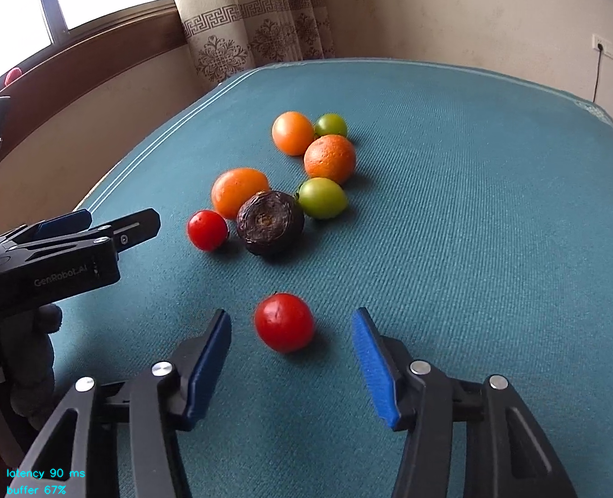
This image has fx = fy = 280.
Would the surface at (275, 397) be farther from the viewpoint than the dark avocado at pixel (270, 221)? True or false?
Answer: False
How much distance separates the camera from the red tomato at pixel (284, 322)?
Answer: Approximately 12.1 centimetres
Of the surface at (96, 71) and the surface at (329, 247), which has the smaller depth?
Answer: The surface at (329, 247)
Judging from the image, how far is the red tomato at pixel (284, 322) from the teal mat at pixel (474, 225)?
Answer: Approximately 13.8 centimetres
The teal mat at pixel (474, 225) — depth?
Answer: Approximately 16.0 centimetres
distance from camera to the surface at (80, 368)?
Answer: Approximately 13.5 centimetres
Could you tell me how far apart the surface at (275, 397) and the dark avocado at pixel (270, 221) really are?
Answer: Approximately 9.8 centimetres
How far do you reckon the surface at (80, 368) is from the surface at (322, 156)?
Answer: Approximately 23.4 centimetres
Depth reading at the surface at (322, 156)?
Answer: Approximately 18.4 centimetres
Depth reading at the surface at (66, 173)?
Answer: Approximately 36.8 centimetres
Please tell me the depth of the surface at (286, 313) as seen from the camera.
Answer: Approximately 12.2 centimetres
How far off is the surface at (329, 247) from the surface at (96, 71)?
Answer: Approximately 59.4 centimetres
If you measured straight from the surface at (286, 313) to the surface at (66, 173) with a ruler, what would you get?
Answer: Approximately 54.0 centimetres
